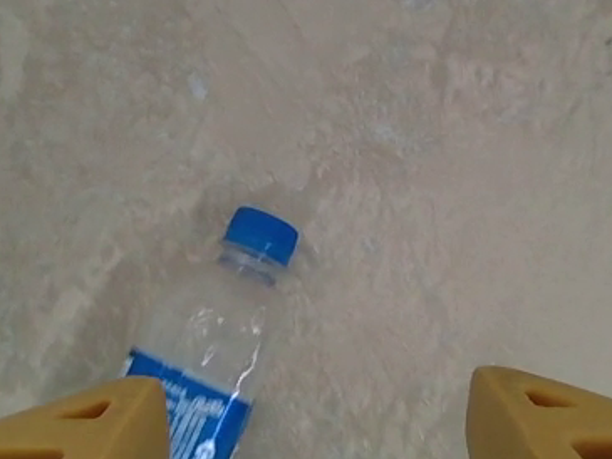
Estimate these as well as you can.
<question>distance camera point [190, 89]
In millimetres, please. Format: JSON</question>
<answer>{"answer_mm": 329}</answer>
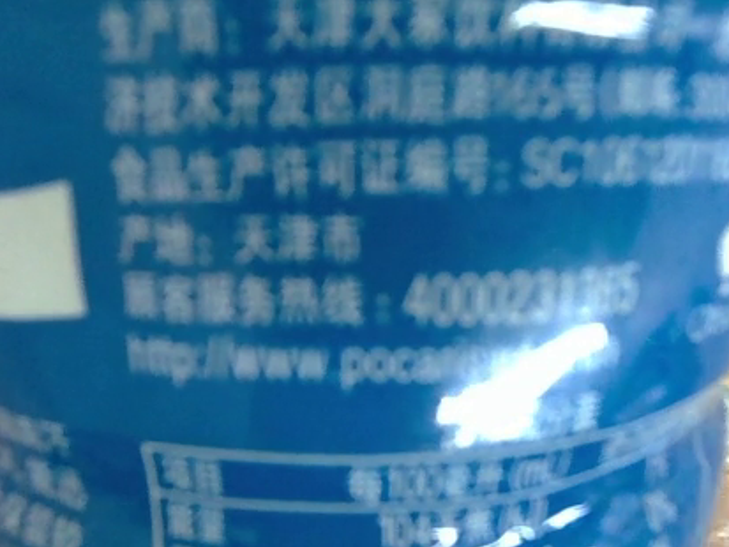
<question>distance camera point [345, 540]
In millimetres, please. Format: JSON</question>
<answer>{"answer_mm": 47}</answer>
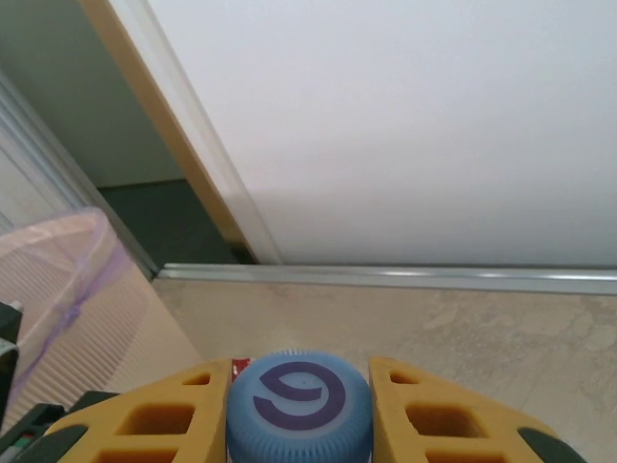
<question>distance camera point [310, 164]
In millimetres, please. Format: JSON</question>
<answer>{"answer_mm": 660}</answer>
